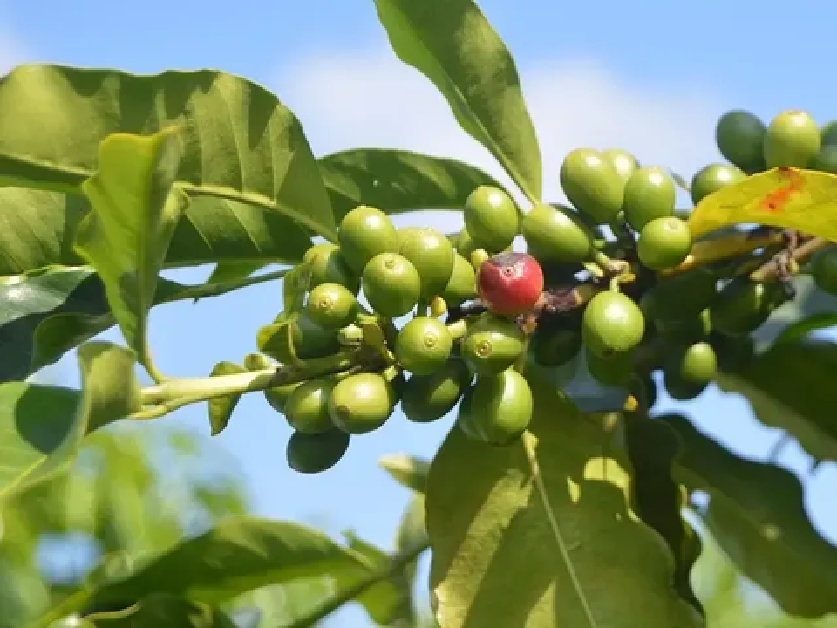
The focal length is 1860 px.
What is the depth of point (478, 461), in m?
0.45
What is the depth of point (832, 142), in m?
0.46
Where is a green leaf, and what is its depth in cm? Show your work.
Position in the image: (241, 562)
Edges: (95, 593), (367, 562)
Size in pixels = √((367 - 95)² + (593 - 562)²) = 274 px
Real size ≈ 7.1 cm
Distance from the camera = focal length × real size / size in pixels = 1860 × 7.1 / 274 = 48.2 cm
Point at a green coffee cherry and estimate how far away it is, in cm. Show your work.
Position in the image: (300, 337)
Edges: (257, 341), (339, 341)
Size in pixels = 339 - 257 = 82 px
Real size ≈ 1.7 cm
Distance from the camera = focal length × real size / size in pixels = 1860 × 1.7 / 82 = 38.6 cm
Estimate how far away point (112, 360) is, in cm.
35.9
